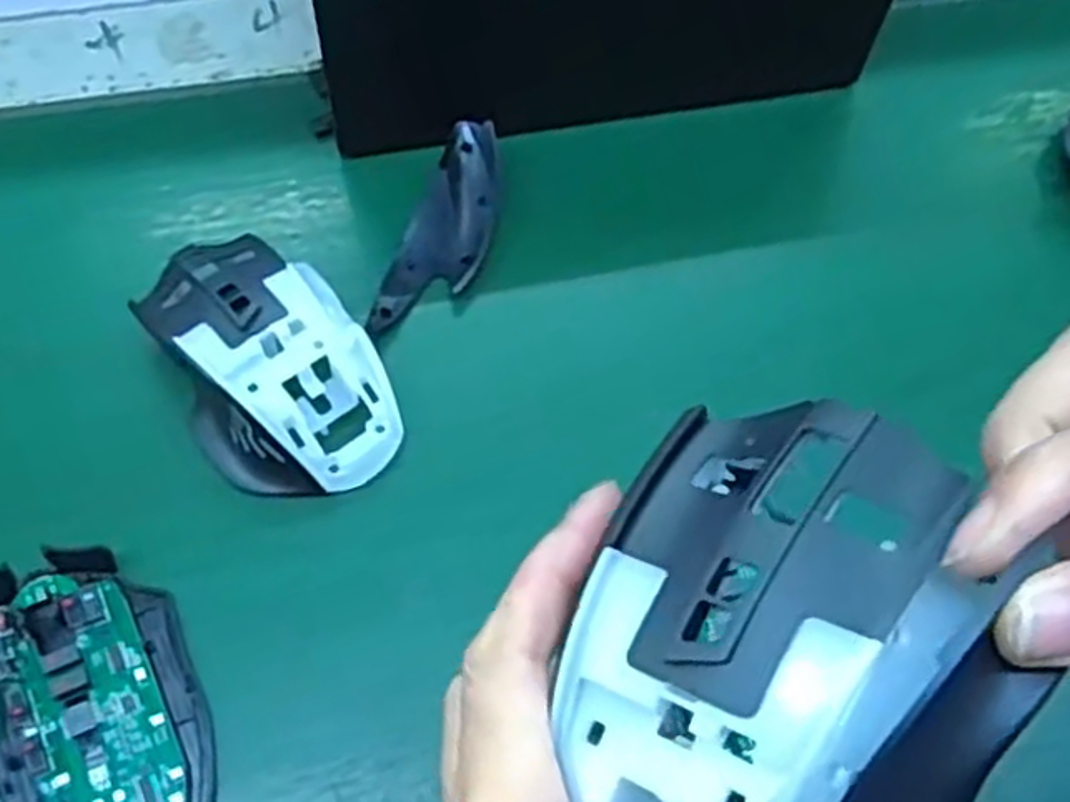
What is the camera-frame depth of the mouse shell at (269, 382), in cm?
38.6
